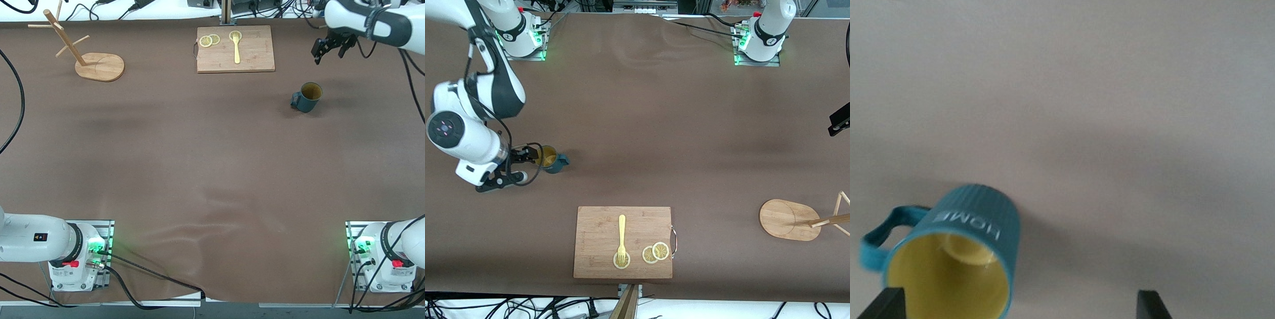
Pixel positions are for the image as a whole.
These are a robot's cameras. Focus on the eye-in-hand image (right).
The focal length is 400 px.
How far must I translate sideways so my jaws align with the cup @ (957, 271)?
Left: 7 centimeters.

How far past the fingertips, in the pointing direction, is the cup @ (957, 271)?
16 centimeters.

